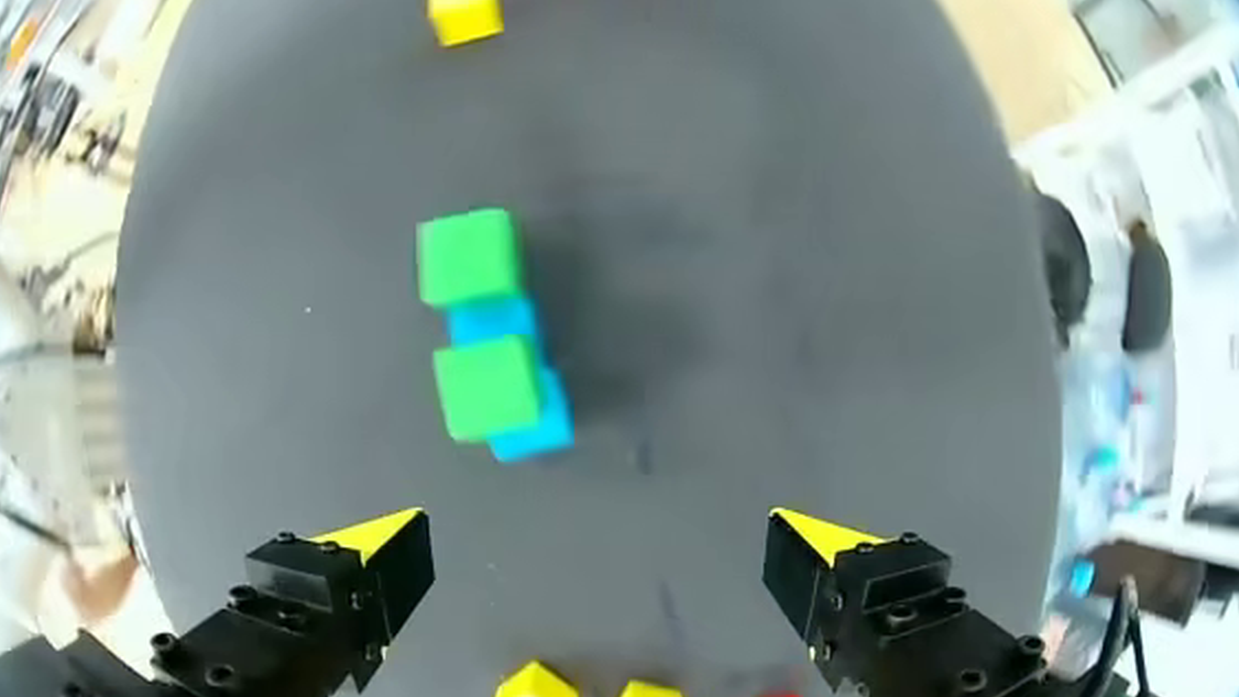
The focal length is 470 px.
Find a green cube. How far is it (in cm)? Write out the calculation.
Pixel: (491, 396)
Edges: (481, 344), (497, 432)
Size in the image = √((497 - 481)² + (432 - 344)²) = 89 px
Real size ≈ 2.9 cm
Depth = focal length × real size / size in the image = 470 × 2.9 / 89 = 15.3 cm
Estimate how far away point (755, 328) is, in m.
0.207
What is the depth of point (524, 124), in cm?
20.9
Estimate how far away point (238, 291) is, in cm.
20.2
